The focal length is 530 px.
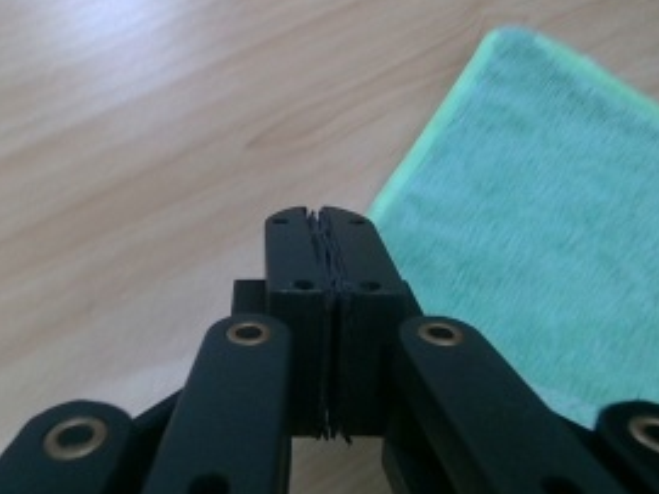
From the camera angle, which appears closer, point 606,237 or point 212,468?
point 212,468

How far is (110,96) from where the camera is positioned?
212 mm

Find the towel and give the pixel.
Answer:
(604, 249)

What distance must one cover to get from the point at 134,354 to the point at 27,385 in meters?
0.03

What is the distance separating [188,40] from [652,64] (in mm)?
212

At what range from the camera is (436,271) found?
0.628ft

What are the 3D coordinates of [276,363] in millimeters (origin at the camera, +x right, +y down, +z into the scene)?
(-7, 16, 71)

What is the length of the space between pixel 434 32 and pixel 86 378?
209mm

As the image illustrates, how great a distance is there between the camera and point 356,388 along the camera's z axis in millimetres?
87

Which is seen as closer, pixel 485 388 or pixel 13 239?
pixel 485 388

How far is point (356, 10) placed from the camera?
0.25 metres

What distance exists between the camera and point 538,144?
0.741 feet

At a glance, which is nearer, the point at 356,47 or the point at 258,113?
the point at 258,113

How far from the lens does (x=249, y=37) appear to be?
0.777 feet

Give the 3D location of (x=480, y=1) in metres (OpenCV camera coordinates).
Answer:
(0.072, -0.119, 0.267)

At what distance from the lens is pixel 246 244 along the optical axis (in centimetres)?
18.7

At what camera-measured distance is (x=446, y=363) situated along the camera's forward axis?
7.3cm

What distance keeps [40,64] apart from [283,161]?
0.377ft
